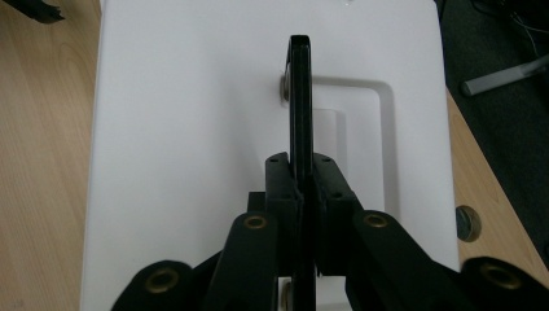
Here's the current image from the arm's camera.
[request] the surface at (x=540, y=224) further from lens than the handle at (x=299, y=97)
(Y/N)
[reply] Y
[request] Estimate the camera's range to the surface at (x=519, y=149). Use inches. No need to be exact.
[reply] Approximately 50 inches
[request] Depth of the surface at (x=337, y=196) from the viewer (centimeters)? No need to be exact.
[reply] Approximately 8 centimeters
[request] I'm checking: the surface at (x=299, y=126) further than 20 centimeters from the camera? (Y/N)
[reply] N
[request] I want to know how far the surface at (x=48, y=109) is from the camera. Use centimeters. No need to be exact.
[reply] Approximately 31 centimeters
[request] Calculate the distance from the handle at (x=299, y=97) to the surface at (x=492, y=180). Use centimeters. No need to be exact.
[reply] Approximately 45 centimeters
